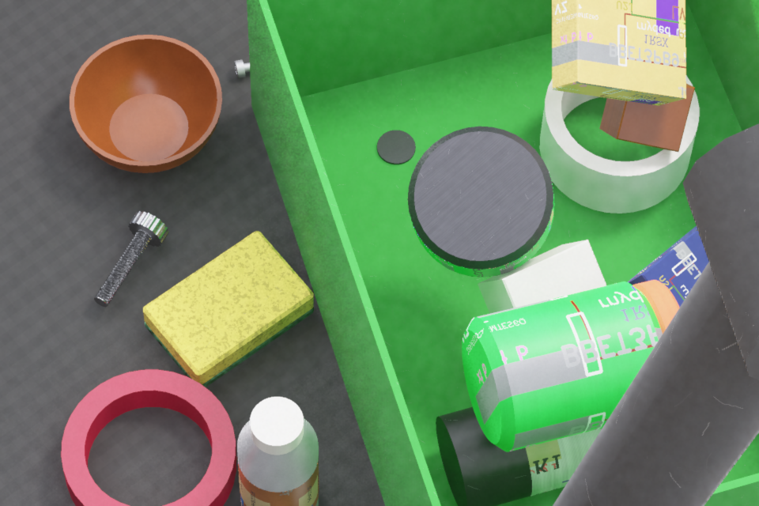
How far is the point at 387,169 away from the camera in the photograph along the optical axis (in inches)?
69.39

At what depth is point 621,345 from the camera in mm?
1546

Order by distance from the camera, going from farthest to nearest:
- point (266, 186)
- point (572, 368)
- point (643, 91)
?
point (266, 186), point (643, 91), point (572, 368)

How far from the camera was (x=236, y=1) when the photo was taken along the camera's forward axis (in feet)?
5.980

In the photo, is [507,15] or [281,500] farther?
[507,15]

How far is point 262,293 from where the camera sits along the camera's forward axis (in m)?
1.696

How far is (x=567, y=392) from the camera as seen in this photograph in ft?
5.051

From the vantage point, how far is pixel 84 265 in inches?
68.13

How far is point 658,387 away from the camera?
1.089 meters

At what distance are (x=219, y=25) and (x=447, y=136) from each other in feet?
0.831

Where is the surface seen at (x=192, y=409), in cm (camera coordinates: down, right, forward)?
(9.4, -11.2, 166.6)

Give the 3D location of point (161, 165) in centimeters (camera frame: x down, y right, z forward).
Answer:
(-5.4, -13.5, 172.3)

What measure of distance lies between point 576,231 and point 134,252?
10.91 inches

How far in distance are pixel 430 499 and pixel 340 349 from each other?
0.705 feet

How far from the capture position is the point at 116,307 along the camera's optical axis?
5.633 feet

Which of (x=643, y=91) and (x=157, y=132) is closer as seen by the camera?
(x=643, y=91)

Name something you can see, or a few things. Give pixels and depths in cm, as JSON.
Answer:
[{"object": "coin", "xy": [396, 147], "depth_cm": 176.8}, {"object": "bolt", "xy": [143, 237], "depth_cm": 172.3}]

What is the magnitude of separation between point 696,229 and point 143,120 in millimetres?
370
